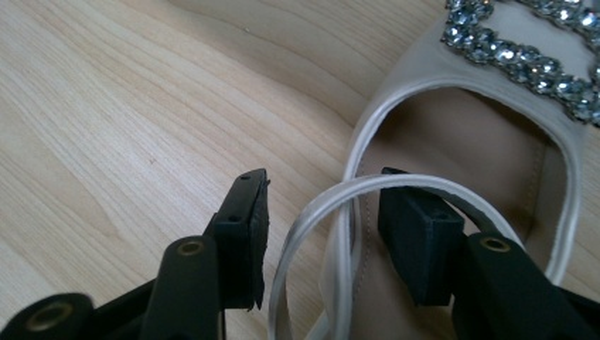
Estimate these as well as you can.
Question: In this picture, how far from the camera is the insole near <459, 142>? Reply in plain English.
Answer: About 11.0 centimetres from the camera.

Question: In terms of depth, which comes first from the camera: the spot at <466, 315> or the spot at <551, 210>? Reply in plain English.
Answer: That's the spot at <466, 315>.

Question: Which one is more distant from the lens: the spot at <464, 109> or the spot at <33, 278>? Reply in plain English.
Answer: Looks like the spot at <33, 278>.

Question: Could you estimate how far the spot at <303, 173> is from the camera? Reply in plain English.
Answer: The camera is 13.6 centimetres from the spot at <303, 173>.

